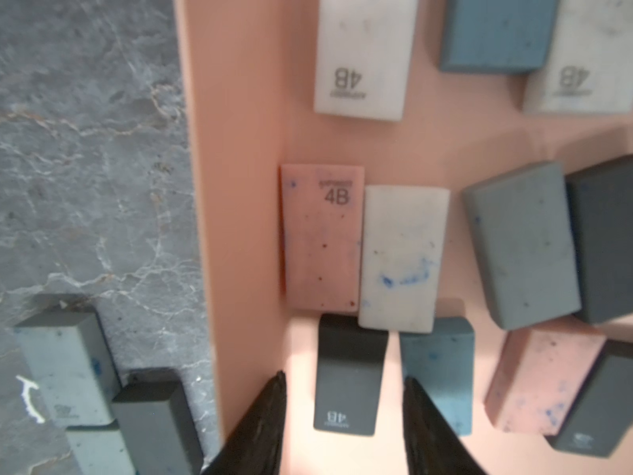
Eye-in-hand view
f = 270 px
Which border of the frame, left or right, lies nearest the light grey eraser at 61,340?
Left.

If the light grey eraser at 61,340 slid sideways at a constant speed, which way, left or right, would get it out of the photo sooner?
Left.

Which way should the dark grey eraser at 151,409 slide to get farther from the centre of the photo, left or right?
Left.

